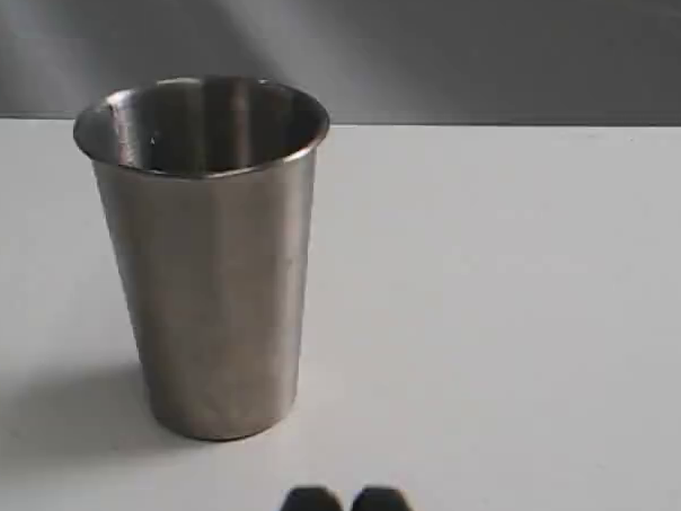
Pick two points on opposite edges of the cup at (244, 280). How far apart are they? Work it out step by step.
Actual size ≈ 14.0 cm
Opposite edges: (187, 78), (283, 416)
Size in the image = √((283 − 187)² + (416 − 78)²) = 351 px
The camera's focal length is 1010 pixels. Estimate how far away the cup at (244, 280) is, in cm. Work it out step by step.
Distance = focal length × actual size ÷ size in the image = 1010 × 14.0 ÷ 351 = 40.3 cm
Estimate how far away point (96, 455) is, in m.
0.395
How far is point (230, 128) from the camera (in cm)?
40.1
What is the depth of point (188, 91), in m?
0.395
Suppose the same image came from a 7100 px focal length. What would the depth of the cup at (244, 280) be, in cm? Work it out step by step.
Distance = focal length × actual size ÷ size in the image = 7100 × 14.0 ÷ 351 = 283.2 cm
